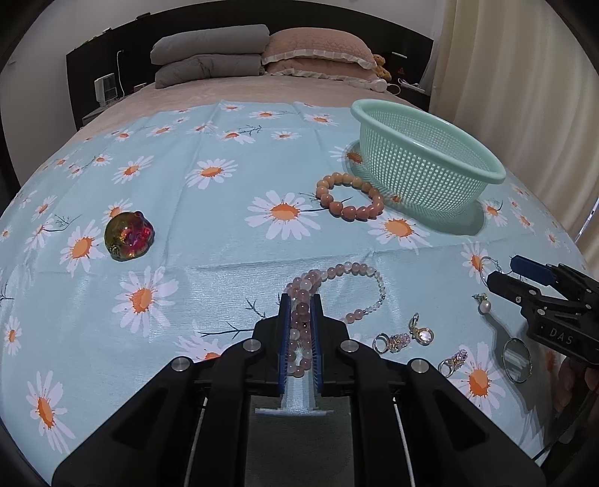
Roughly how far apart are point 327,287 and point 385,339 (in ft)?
0.17

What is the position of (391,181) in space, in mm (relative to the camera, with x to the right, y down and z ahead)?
(98, -64, 221)

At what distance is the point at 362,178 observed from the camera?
254 mm

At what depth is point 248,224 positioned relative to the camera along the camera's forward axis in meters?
0.18

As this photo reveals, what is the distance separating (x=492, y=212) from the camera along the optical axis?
0.806 ft

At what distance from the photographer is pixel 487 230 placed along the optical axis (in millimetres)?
218

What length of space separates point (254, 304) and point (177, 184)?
157 mm

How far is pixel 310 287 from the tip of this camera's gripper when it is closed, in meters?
0.02

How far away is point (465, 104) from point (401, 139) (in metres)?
1.52

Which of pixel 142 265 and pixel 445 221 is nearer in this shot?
pixel 142 265

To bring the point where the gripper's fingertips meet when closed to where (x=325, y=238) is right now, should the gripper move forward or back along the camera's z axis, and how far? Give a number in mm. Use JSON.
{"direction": "forward", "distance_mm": 47}

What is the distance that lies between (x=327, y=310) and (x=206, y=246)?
0.320ft

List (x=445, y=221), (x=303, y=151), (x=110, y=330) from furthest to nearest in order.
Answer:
(x=303, y=151) > (x=445, y=221) > (x=110, y=330)

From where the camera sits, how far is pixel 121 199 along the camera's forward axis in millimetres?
191

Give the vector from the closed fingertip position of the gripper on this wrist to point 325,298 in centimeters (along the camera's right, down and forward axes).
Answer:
(1.8, 0.0, 1.4)

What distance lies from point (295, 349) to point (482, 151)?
0.34 m

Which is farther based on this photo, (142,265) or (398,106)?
(398,106)

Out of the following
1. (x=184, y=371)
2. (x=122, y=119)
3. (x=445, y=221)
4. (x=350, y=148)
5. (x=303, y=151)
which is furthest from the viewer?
(x=122, y=119)

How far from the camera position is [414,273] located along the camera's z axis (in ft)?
0.54

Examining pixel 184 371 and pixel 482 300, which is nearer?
pixel 184 371

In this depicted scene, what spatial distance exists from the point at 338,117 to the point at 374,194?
0.919 feet

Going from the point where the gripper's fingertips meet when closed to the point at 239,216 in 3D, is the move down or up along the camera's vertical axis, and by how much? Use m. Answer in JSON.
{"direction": "up", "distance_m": 0.057}

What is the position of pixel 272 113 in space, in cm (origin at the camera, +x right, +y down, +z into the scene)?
(-4.8, -24.7, 38.8)

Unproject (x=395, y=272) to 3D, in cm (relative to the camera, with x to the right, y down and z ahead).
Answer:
(7.3, 2.2, 16.3)

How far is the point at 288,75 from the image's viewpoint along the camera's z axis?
103.9cm

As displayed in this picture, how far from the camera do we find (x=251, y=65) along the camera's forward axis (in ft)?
3.06

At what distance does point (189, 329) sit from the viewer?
0.391ft
